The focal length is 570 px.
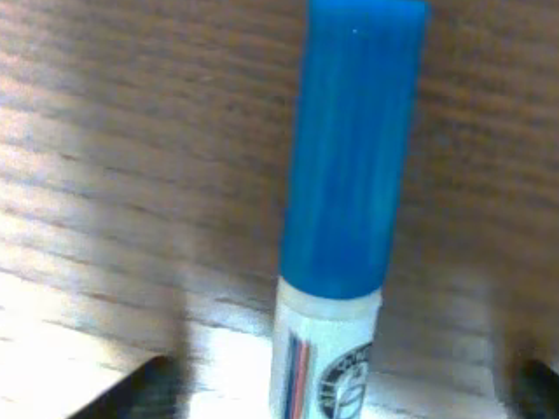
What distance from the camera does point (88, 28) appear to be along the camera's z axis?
8.1 cm

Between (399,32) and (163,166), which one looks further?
(163,166)

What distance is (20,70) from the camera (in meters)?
0.085

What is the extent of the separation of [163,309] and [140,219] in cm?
1.7

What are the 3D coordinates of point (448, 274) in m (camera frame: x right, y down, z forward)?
(0.027, 0.010, 0.087)

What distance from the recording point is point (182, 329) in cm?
9.9

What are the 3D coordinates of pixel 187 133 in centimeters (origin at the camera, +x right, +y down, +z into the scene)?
(-1.3, -1.1, 8.5)

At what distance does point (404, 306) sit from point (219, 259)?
0.031m

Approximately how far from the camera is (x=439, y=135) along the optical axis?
0.260 feet

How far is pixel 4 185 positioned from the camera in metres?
0.093

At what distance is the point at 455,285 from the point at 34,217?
0.068 metres

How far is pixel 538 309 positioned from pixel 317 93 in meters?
0.052

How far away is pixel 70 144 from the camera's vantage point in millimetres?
89

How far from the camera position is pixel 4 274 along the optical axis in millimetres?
100

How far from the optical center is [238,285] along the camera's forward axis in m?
0.094

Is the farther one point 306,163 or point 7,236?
point 7,236

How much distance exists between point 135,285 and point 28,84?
3.5 cm

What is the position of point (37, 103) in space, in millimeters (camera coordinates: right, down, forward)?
(-35, -16, 87)

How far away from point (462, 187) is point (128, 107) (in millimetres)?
50

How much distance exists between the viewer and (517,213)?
82mm
